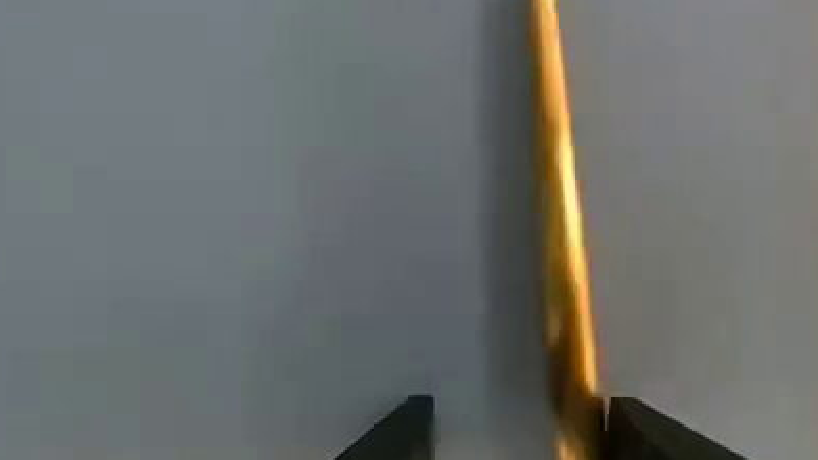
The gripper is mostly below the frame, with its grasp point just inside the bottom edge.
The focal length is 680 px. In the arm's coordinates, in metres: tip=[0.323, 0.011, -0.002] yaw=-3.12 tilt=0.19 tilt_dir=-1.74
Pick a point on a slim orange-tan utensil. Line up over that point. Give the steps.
Slim orange-tan utensil: pixel (563, 260)
Spot straight below the gripper: (532, 422)
Error right in the picture ≈ 0.004 m
Error up in the picture ≈ 0.028 m
Picture right, in the arm's axes = (cos(yaw), sin(yaw)) = (cos(-3.12), sin(-3.12)) = (-1.000, -0.022)
Picture up, in the arm's axes = (-sin(yaw), cos(yaw)) = (0.022, -1.000)
Move = error right · picture right + error up · picture up = 0.004 · (-1.000, -0.022) + 0.028 · (0.022, -1.000) = (-0.003, -0.028) m
Goal = tip + move = (0.323, 0.011) + (-0.003, -0.028) = (0.320, -0.017) m
Distance to move = √((-0.003)² + (-0.028)²) = 0.028 m
Lined up already (within 0.02 m)? 0.028 ≥ 0.02, so no
